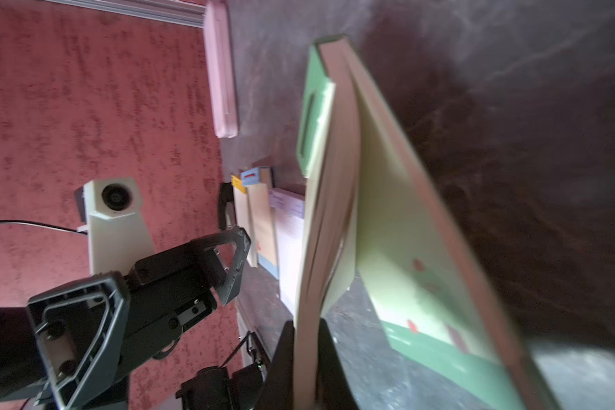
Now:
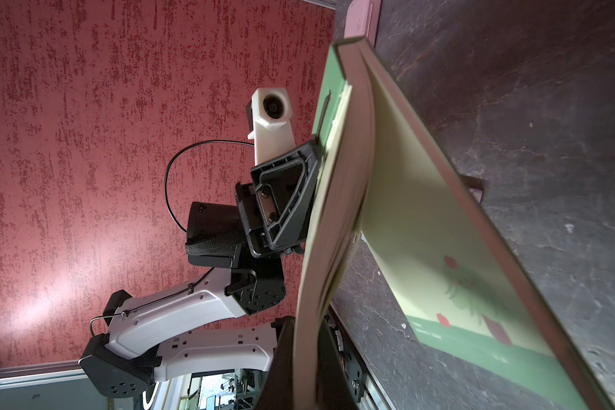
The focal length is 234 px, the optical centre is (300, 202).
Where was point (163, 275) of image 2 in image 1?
hidden
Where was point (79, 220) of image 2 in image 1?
out of view
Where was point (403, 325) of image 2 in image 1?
hidden
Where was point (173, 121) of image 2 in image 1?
[28, 175]
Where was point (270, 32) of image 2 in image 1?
[139, 59]
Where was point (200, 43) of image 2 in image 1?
[47, 79]
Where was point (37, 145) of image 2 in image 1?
out of view
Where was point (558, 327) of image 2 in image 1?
on the gripper
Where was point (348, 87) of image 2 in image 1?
moved
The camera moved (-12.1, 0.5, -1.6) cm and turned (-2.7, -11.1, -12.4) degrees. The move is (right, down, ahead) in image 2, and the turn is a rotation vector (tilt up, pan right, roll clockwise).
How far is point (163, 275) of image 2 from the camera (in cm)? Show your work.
In image 1: hidden, so can't triangulate
Depth by eye ≈ 68.0 cm
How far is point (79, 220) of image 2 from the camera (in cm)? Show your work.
In image 1: out of view, so can't triangulate
Depth by eye ≈ 60.0 cm
